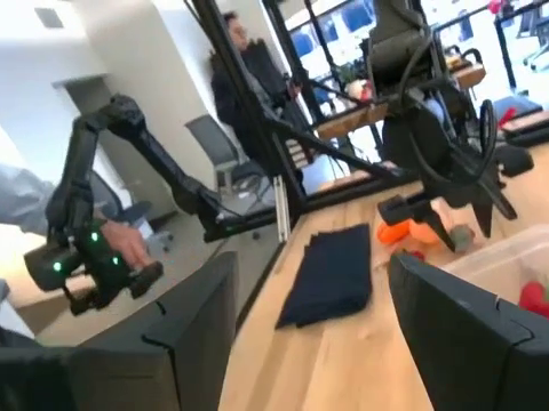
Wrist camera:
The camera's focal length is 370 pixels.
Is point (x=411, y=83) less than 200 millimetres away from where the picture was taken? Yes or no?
No
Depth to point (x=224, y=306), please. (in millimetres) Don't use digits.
Eighty-six millimetres
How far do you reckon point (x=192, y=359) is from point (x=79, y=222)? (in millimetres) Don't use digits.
Seven hundred five millimetres
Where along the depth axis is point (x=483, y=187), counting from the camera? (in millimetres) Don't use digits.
Three hundred eighty-five millimetres
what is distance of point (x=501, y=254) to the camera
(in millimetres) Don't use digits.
Three hundred forty-nine millimetres
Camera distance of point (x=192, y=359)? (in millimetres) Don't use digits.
Sixty-six millimetres
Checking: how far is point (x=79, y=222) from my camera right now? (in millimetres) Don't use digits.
Six hundred eighty-five millimetres
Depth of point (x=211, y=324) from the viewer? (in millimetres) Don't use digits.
Seventy-six millimetres
